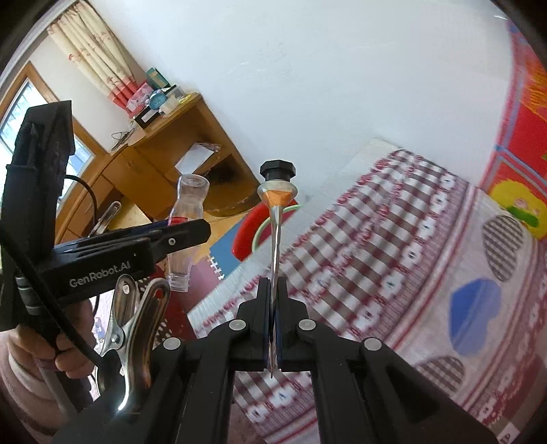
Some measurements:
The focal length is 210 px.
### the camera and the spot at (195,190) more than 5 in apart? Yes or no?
Yes.

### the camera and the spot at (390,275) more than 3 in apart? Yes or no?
Yes.

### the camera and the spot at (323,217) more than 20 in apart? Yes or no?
No.

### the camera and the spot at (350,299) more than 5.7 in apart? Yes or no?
Yes.

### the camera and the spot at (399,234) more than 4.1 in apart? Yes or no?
Yes.

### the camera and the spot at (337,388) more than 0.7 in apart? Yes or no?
Yes.

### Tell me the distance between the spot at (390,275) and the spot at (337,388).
Approximately 6.8 in.

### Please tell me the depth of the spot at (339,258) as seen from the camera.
Approximately 8.7 in.

